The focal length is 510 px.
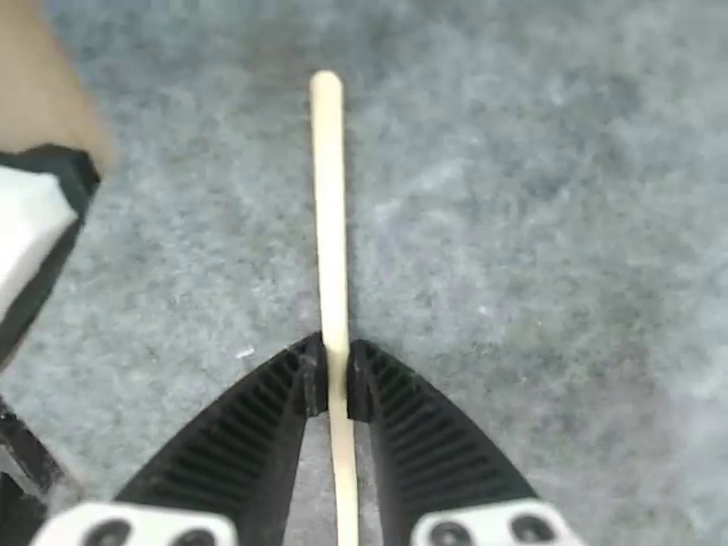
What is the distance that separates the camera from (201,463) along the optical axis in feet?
0.291

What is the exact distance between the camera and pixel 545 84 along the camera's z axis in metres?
0.112

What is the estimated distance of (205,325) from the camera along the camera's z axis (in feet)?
0.474

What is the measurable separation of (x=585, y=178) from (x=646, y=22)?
0.033 m

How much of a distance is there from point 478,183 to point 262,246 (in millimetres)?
58

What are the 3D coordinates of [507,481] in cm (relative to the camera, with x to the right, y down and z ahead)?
(2.3, 3.5, 8.7)

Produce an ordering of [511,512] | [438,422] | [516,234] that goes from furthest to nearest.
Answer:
[516,234] > [438,422] > [511,512]

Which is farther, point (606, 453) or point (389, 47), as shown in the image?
point (606, 453)

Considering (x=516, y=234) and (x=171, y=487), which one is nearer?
(x=171, y=487)

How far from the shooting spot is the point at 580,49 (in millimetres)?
109

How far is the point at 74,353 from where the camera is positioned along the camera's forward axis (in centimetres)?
15.0

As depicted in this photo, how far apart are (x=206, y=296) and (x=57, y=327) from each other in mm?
45

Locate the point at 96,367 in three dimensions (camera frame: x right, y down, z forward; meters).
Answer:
(-0.082, 0.027, 0.151)

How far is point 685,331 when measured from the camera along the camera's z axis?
132 millimetres

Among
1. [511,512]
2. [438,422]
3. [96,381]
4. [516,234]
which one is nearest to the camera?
[511,512]

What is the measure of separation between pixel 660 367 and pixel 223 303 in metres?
0.119

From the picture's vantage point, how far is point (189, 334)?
0.146 metres

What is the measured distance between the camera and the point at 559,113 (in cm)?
11.5

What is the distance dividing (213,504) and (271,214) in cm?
7.2

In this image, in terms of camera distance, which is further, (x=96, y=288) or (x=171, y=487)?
(x=96, y=288)

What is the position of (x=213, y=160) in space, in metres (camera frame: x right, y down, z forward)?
(-0.040, -0.028, 0.127)

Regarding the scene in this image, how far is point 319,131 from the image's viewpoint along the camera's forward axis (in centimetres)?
11.9

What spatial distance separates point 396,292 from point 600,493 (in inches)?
3.54
